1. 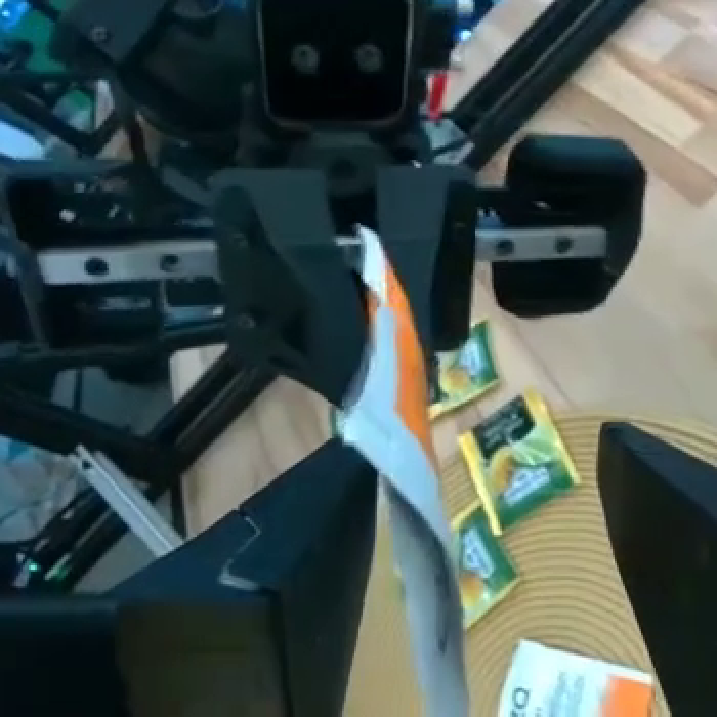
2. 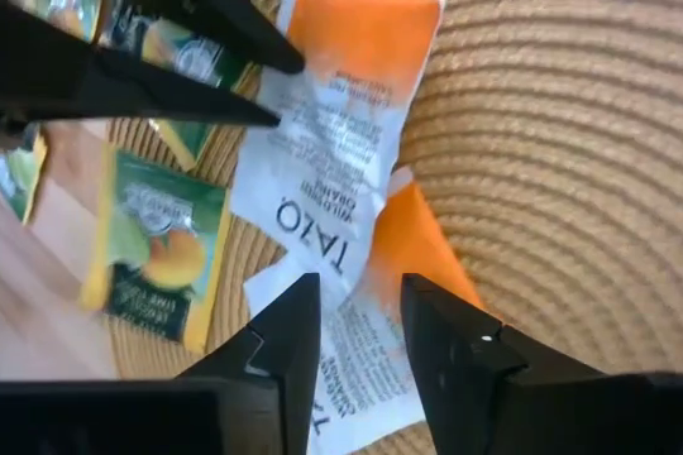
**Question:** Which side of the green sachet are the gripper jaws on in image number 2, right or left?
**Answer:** Right.

